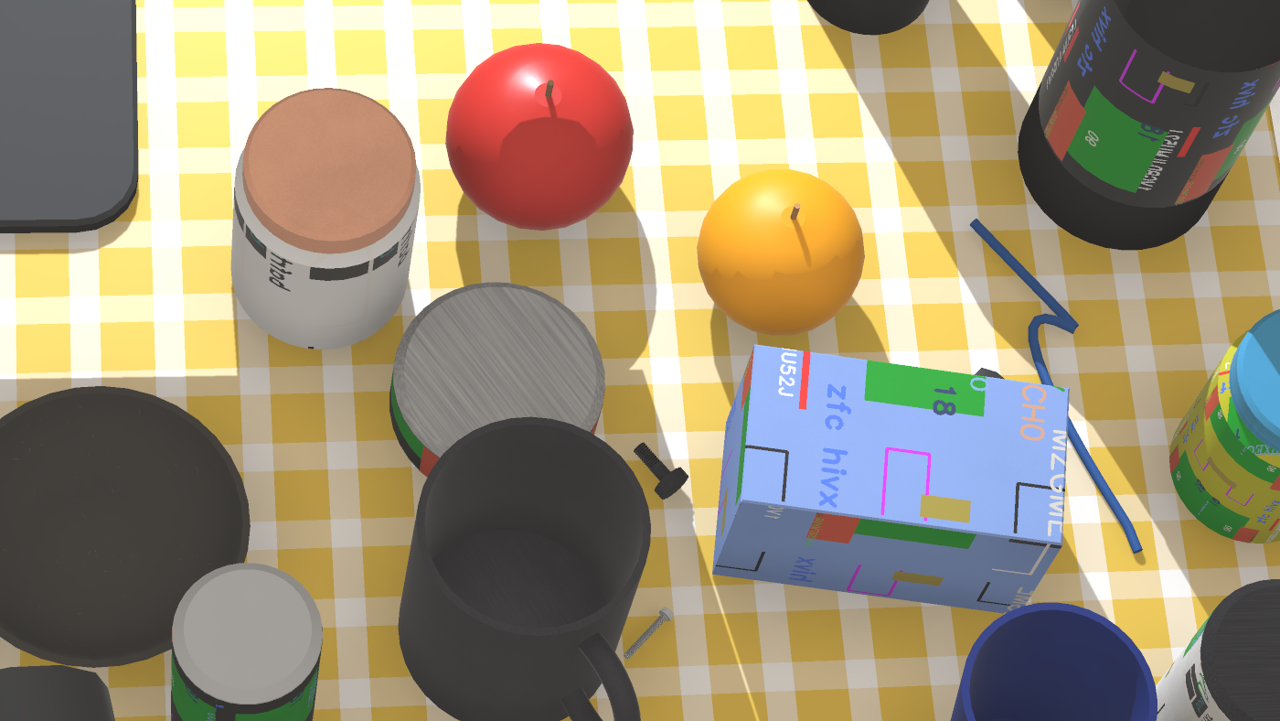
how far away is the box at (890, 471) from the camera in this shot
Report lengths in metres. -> 1.36 meters
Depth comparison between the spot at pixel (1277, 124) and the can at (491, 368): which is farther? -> the spot at pixel (1277, 124)
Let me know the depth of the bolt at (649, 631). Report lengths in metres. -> 1.40 meters
